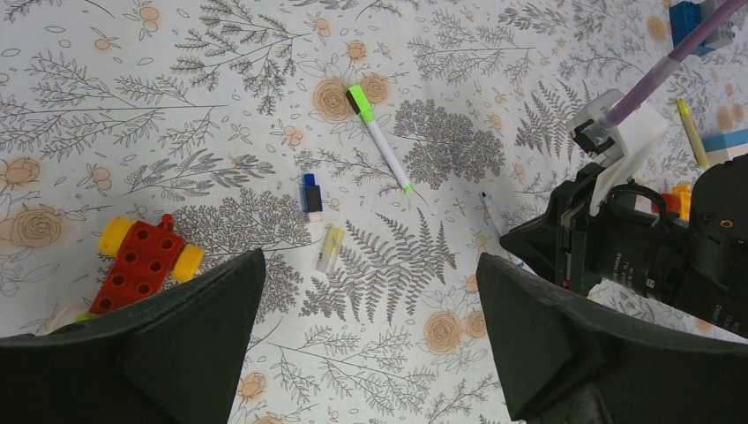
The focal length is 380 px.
In this image, the green cap at (356, 96) sits on the gripper's left.
The along-axis distance from the fingertips to the green cap at (356, 96) works out to 22 cm.
